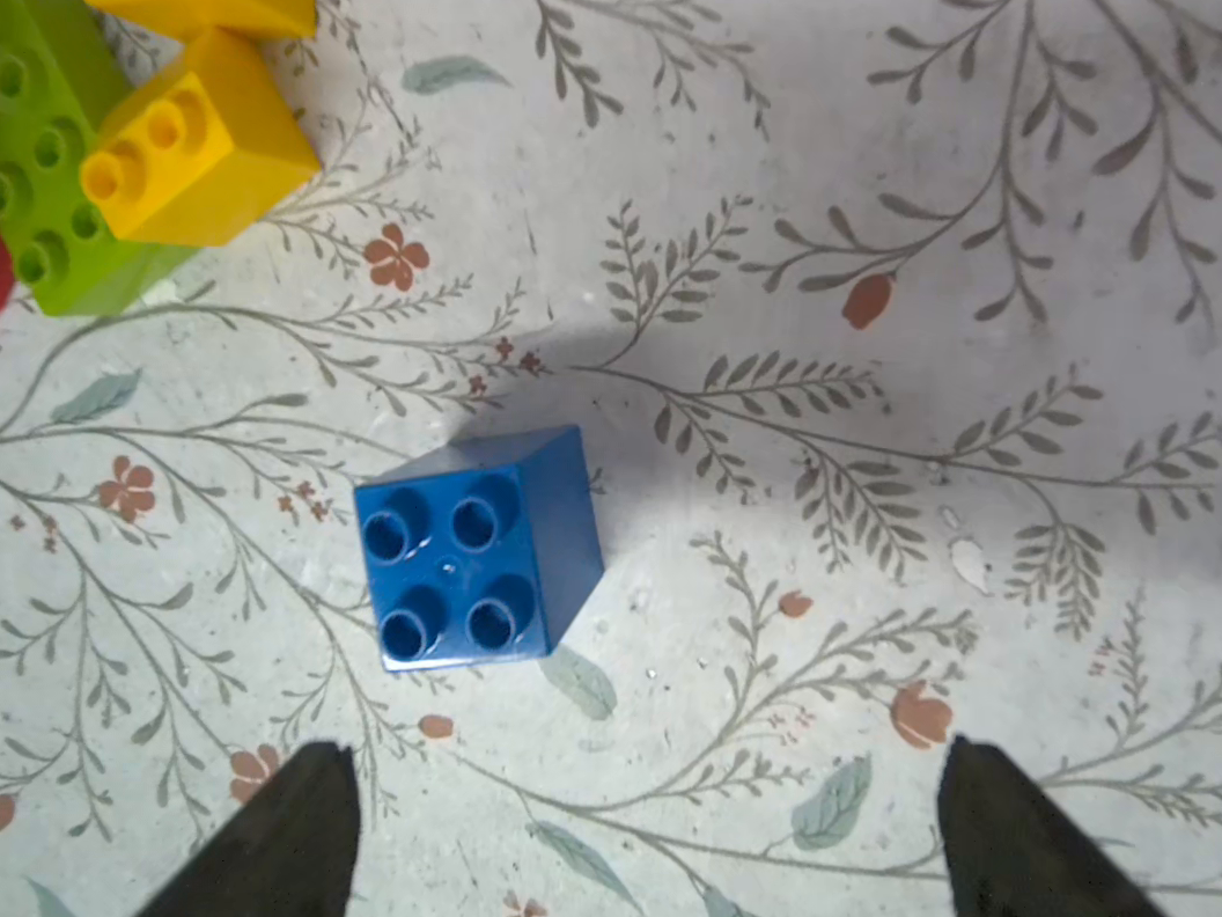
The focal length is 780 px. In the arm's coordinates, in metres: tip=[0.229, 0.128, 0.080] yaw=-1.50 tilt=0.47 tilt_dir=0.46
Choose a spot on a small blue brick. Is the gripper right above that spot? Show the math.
Small blue brick: pixel (477, 547)
Going straight down, the gripper lands at: (720, 595)
Gap right in the picture ≈ -0.037 m
Gap up in the picture ≈ 0.019 m
Picture right, in the arm's axes = (cos(yaw), sin(yaw)) = (cos(-1.50), sin(-1.50)) = (0.071, -0.997)
Picture up, in the arm's axes = (-sin(yaw), cos(yaw)) = (0.997, 0.071)
Move = gap right × picture right + gap up × picture up = -0.037 × (0.071, -0.997) + 0.019 × (0.997, 0.071) = (0.016, 0.038) m
New position = tip + move = (0.229, 0.128) + (0.016, 0.038) = (0.245, 0.166) m
Length of the move = √(0.016² + 0.038²) = 0.041 m
Lined up (within 0.02 m)? 0.041 ≥ 0.02, so no
